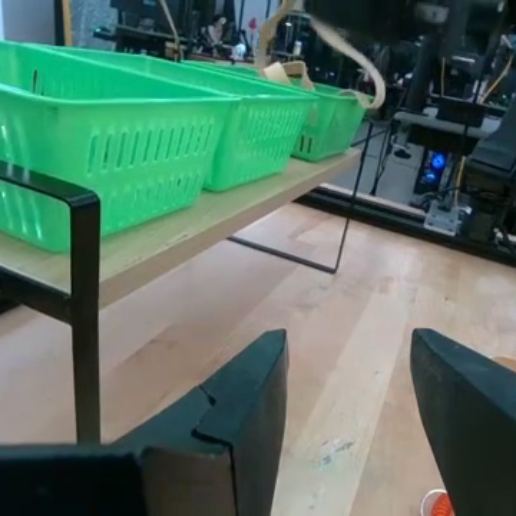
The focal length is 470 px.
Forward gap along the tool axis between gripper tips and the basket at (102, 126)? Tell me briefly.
Looks like 6.2 centimetres.

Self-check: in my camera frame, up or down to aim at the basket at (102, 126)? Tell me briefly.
Go up to aim at the basket at (102, 126).

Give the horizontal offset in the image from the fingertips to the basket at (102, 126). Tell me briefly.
7.9 centimetres left.

